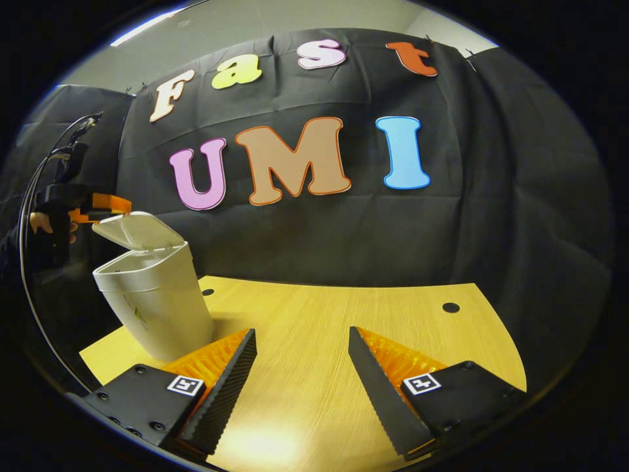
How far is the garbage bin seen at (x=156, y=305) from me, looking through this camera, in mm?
301 mm
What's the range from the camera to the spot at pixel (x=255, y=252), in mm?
825 mm
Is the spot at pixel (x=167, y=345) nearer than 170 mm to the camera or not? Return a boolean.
false
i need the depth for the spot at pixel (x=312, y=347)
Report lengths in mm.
452 mm
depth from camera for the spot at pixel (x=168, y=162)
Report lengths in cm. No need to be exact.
76 cm
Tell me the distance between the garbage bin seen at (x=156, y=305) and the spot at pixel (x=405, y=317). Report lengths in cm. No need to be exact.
62 cm
